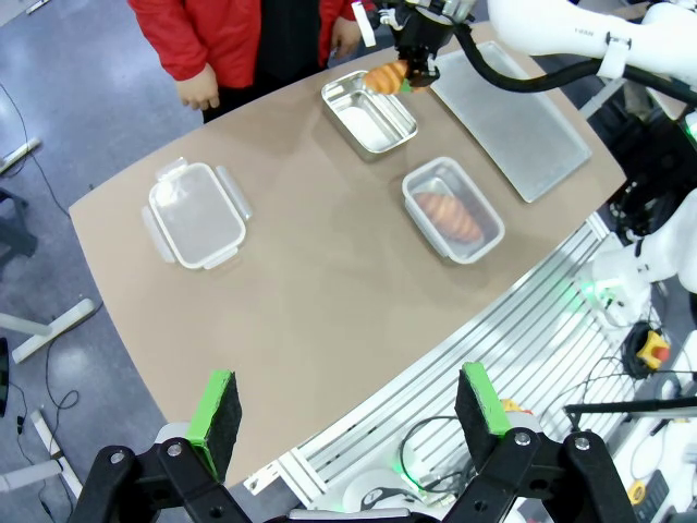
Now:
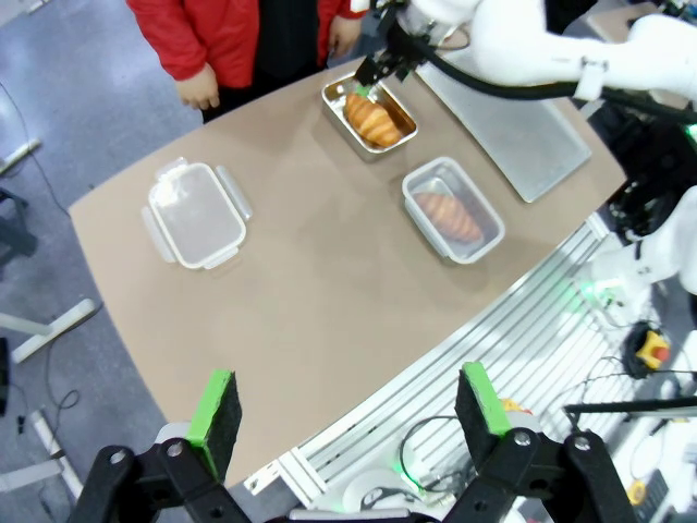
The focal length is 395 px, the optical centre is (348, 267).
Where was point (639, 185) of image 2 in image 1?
[639, 185]
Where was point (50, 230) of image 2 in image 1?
[50, 230]
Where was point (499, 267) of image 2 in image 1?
[499, 267]
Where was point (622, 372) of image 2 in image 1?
[623, 372]
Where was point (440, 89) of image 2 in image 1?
[440, 88]
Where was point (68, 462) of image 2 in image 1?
[67, 462]
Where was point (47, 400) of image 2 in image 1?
[46, 400]
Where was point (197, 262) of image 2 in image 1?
[197, 262]
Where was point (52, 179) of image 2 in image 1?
[52, 179]
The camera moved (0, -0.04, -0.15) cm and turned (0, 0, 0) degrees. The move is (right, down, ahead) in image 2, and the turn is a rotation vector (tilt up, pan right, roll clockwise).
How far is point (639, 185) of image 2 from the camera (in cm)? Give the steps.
Match in image 1: (639, 185)
Lens distortion: too large to triangulate
Estimated depth ≈ 175.7 cm
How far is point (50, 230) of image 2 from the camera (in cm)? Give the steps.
Match in image 1: (50, 230)
Lens distortion: too large to triangulate
Estimated depth ≈ 145.6 cm
